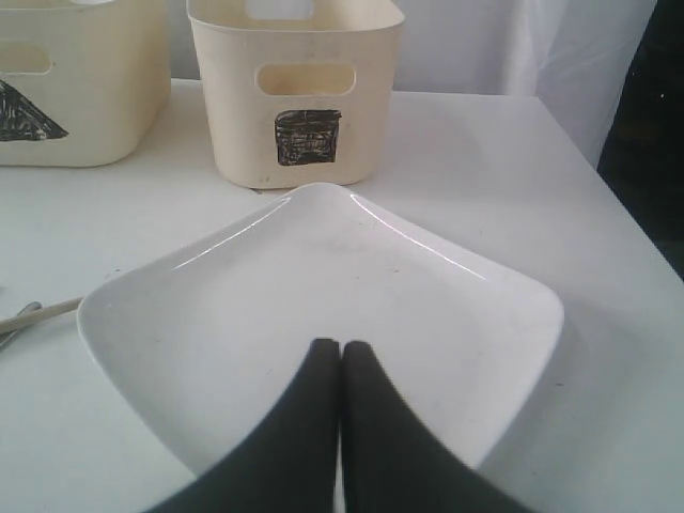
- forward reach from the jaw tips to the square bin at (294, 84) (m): 0.431
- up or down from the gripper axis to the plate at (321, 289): down
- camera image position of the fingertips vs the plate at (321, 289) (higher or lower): lower
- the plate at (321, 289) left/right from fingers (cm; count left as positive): +1.1
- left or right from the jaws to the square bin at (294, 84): left
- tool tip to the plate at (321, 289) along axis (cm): 24.9
